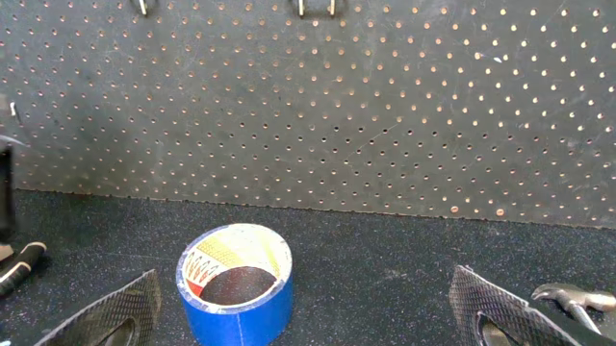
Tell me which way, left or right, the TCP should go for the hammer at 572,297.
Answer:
Right
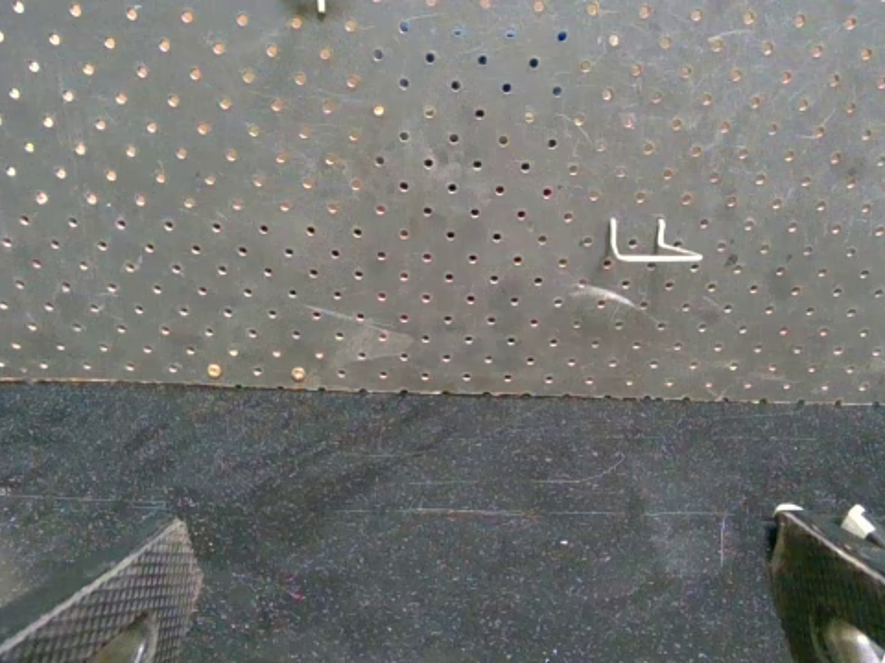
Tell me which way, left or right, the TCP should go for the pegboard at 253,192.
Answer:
Left
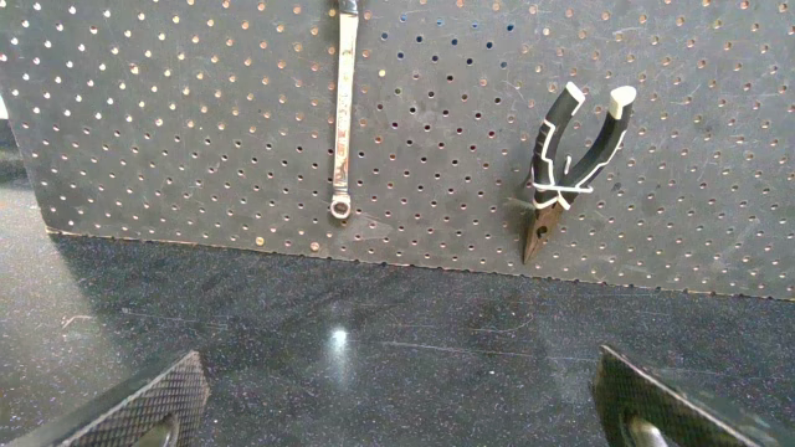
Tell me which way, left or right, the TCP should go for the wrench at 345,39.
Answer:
Left
